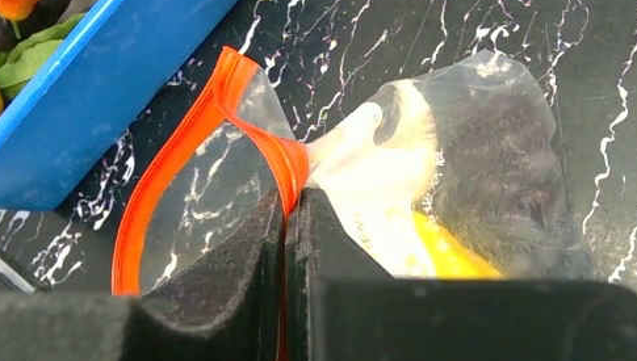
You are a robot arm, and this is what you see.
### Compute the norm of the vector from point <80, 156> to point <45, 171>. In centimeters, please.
Just about 3.4 centimeters.

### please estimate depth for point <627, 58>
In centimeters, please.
It's 36.0 centimeters away.

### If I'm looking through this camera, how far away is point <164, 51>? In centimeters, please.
Roughly 51.2 centimeters.

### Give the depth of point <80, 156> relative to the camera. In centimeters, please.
That's 54.2 centimeters.

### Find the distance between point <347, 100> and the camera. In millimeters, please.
Around 452 millimeters.

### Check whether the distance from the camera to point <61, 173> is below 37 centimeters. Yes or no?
no

